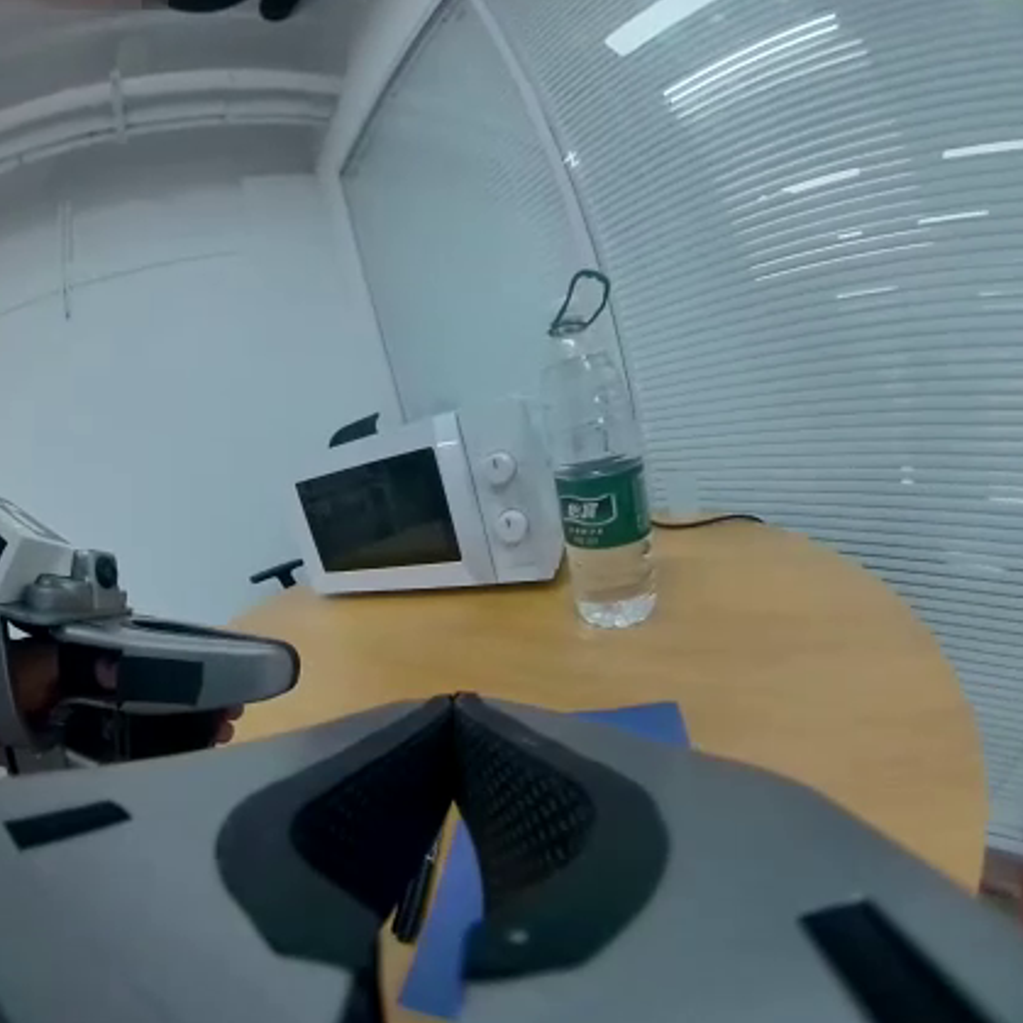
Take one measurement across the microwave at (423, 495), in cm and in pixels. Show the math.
True size ≈ 23.7 cm
Edge pixels: (413, 424), (436, 586)
Apparent size = √((436 - 413)² + (586 - 424)²) = 164 px
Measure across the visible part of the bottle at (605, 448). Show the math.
True size ≈ 8.5 cm
Edge pixels: (551, 458), (640, 442)
Apparent size = √((640 - 551)² + (458 - 442)²) = 90 px
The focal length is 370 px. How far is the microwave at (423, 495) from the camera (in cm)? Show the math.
Distance = focal length × true size / apparent size = 370 × 23.7 / 164 = 53.5 cm
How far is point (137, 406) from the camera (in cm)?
123.9
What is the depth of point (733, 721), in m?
0.204
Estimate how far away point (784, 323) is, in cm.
45.2
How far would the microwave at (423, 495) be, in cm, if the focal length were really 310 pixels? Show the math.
Distance = focal length × true size / apparent size = 310 × 23.7 / 164 = 44.8 cm
